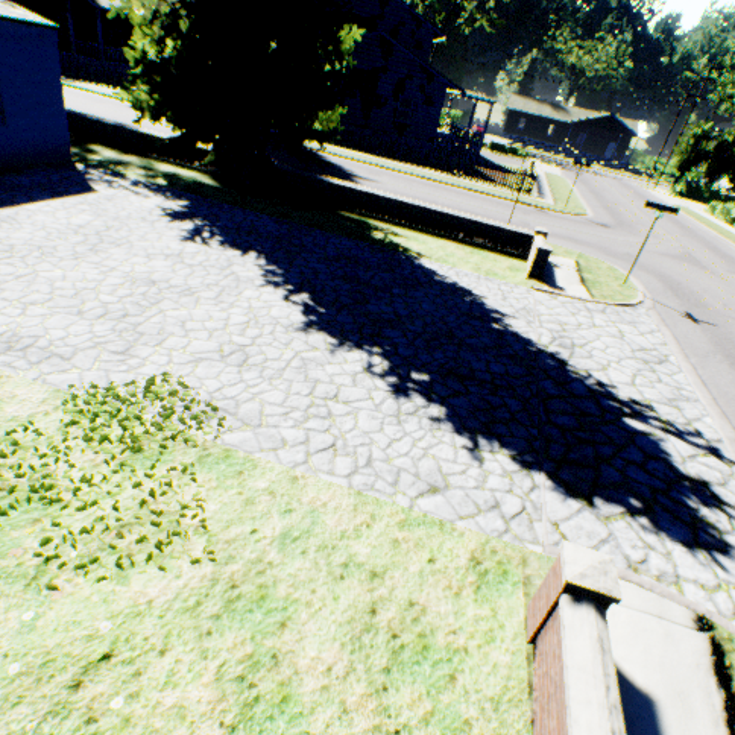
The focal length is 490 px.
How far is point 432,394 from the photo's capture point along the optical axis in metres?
7.81

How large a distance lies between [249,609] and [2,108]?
15808 mm

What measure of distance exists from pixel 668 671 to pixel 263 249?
443 inches

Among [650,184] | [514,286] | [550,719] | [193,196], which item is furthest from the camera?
[650,184]

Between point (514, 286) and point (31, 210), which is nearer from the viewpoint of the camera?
point (31, 210)

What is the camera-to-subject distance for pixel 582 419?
7.94 m

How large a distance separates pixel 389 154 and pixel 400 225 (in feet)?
66.1

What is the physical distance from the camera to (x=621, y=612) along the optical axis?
15.2ft

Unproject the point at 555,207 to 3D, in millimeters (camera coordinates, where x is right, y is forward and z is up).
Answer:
(10560, 27918, 8898)

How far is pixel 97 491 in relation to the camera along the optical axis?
4897 mm

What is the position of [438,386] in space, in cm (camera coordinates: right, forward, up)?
(118, 807, -34)

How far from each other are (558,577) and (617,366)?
7232 mm

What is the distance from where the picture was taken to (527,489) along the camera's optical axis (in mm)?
6162

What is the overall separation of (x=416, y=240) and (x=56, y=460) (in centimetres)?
1297

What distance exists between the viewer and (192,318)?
8.52 meters

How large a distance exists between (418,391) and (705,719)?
5.16m

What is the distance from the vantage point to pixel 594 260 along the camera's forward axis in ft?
59.6

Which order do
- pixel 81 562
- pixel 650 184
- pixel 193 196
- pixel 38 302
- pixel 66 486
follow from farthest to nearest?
1. pixel 650 184
2. pixel 193 196
3. pixel 38 302
4. pixel 66 486
5. pixel 81 562

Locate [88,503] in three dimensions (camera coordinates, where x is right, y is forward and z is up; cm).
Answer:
(-274, 475, -135)

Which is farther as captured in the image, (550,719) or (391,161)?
(391,161)

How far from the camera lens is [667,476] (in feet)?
22.6

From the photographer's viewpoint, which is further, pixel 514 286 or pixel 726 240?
pixel 726 240

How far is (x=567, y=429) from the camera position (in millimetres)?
7620
